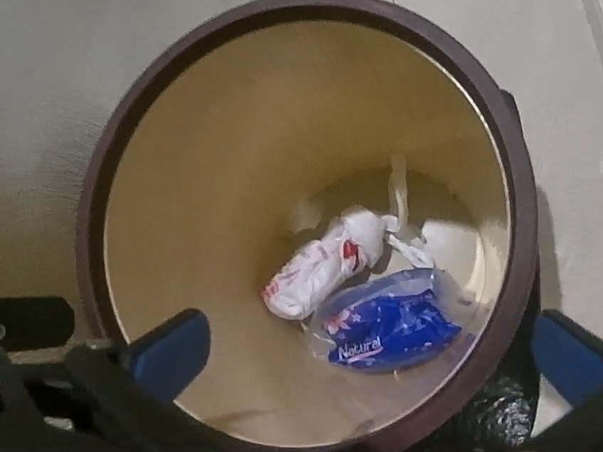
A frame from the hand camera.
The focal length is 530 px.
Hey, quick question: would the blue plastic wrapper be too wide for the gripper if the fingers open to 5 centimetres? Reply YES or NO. YES.
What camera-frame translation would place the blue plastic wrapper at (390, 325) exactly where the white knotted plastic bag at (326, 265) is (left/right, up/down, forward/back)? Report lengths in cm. left: 5.6; up: 5.0; forward: 1.5
